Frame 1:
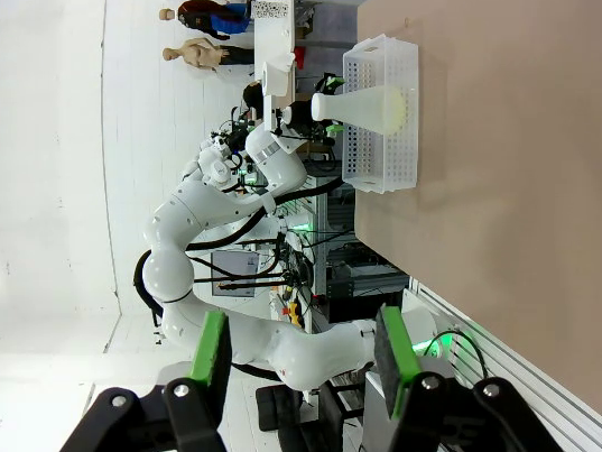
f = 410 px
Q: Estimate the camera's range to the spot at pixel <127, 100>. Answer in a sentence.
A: From the viewpoint of this photo, the spot at pixel <127, 100> is 3886 mm away.
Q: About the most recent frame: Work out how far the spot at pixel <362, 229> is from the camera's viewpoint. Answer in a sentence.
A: The distance between the lens and the spot at pixel <362, 229> is 993 mm.
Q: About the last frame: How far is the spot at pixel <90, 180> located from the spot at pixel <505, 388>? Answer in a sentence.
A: Measured point to point, the spot at pixel <90, 180> and the spot at pixel <505, 388> are 4529 mm apart.
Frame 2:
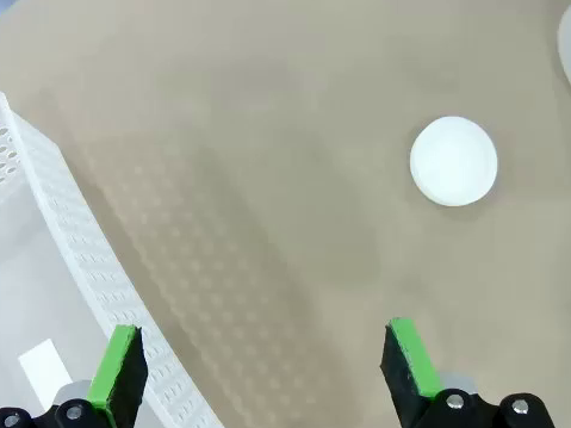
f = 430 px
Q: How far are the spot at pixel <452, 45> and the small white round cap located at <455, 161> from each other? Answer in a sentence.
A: A string stretched from the spot at pixel <452, 45> to the small white round cap located at <455, 161> would measure 84 mm.
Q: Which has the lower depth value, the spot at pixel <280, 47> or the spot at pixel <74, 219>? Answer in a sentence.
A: Out of the spot at pixel <280, 47> and the spot at pixel <74, 219>, closest to the camera is the spot at pixel <74, 219>.
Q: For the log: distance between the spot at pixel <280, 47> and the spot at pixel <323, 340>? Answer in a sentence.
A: Between the spot at pixel <280, 47> and the spot at pixel <323, 340>, the distance is 186 mm.
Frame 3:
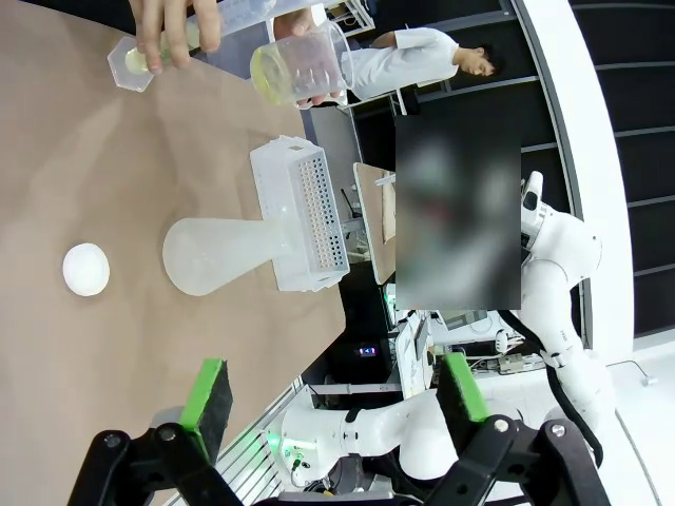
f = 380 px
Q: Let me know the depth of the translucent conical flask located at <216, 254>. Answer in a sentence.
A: From the viewpoint of this photo, the translucent conical flask located at <216, 254> is 515 mm away.
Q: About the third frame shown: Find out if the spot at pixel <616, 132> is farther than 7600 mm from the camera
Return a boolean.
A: False
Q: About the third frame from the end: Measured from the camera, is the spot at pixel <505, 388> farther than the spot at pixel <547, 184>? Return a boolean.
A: False
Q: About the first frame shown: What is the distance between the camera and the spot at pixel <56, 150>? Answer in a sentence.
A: The range from the camera to the spot at pixel <56, 150> is 3774 mm.
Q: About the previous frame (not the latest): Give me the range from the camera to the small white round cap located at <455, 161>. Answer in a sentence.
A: The depth of the small white round cap located at <455, 161> is 245 mm.
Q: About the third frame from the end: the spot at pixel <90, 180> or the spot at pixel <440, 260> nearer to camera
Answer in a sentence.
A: Of the spot at pixel <90, 180> and the spot at pixel <440, 260>, the shallower in depth is the spot at pixel <440, 260>.
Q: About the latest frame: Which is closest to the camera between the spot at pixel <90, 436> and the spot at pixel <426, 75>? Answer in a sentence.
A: From the camera's viewpoint, the closer of the spot at pixel <90, 436> and the spot at pixel <426, 75> is the spot at pixel <90, 436>.
